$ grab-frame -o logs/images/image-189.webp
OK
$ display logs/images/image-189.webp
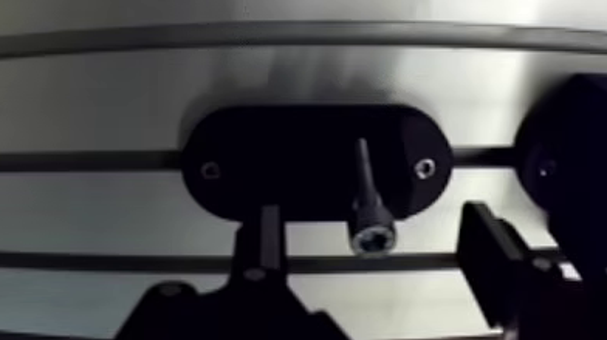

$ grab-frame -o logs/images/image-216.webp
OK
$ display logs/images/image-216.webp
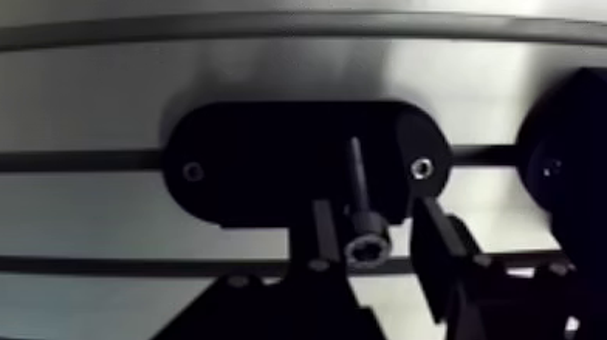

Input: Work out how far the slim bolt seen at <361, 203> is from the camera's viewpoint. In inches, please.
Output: The range from the camera to the slim bolt seen at <361, 203> is 7.3in.
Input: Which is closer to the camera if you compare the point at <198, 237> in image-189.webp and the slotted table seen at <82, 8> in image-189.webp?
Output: Depth-wise, of the point at <198, 237> in image-189.webp and the slotted table seen at <82, 8> in image-189.webp, the nearer is the slotted table seen at <82, 8> in image-189.webp.
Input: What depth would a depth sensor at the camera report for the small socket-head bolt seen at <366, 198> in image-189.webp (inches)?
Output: The small socket-head bolt seen at <366, 198> in image-189.webp sits 7.7in from the camera.
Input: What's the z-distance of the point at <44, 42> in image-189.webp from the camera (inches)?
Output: The point at <44, 42> in image-189.webp sits 8.6in from the camera.
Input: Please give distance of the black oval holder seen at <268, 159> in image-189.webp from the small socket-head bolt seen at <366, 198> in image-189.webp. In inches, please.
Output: The direct distance between the black oval holder seen at <268, 159> in image-189.webp and the small socket-head bolt seen at <366, 198> in image-189.webp works out to 1.7in.
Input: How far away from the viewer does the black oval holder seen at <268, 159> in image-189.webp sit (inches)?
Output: Looking through the camera, the black oval holder seen at <268, 159> in image-189.webp is about 8.6in away.
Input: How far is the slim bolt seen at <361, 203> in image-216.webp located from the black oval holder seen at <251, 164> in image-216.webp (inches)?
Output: The straight-line distance between the slim bolt seen at <361, 203> in image-216.webp and the black oval holder seen at <251, 164> in image-216.webp is 1.7in.
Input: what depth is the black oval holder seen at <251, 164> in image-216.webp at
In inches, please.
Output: The distance from the camera to the black oval holder seen at <251, 164> in image-216.webp comes out to 8.1in.
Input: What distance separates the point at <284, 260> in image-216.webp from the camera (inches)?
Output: From where the picture was taken, the point at <284, 260> in image-216.webp is about 9.7in away.
